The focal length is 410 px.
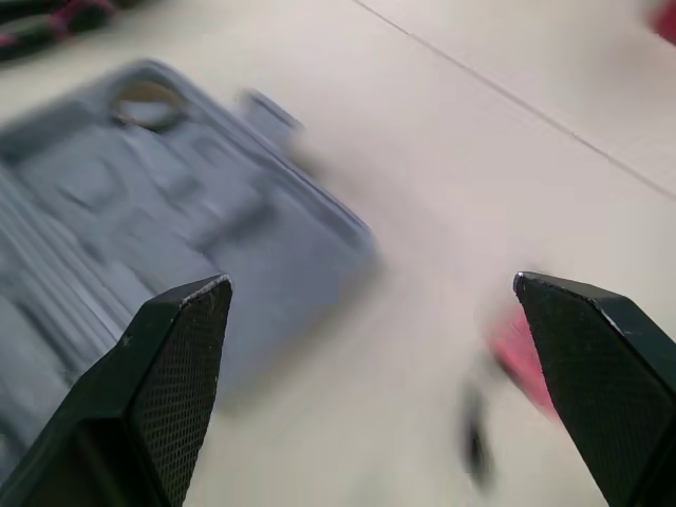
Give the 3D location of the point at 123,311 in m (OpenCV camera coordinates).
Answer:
(-0.099, 0.026, 0.189)

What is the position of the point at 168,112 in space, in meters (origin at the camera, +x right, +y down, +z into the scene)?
(-0.108, -0.089, 0.260)

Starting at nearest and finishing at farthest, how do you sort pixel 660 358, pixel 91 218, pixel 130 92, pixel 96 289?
1. pixel 660 358
2. pixel 96 289
3. pixel 91 218
4. pixel 130 92

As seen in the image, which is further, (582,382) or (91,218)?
(91,218)

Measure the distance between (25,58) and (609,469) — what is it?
1.221 feet

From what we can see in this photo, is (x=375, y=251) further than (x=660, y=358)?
Yes

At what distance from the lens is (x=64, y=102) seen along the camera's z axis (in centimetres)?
24.9

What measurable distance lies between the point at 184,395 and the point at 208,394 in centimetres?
1.4

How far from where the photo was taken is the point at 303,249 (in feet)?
0.715

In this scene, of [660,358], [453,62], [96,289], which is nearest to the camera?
[660,358]

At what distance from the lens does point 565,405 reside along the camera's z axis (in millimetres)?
82

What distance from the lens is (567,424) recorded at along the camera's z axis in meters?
0.082

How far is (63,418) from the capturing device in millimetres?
55

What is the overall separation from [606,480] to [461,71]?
315 mm

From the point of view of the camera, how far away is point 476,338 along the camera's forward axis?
214mm

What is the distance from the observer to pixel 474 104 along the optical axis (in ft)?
1.005

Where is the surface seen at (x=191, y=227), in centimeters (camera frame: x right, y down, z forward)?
(-7.9, -1.4, 22.0)

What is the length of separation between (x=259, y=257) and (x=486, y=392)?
132 mm

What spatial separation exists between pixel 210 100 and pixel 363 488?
0.747 feet

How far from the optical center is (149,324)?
6.8cm

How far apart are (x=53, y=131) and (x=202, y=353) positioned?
23.9cm

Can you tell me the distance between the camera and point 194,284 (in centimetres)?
9.0

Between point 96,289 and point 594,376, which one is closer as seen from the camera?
point 594,376
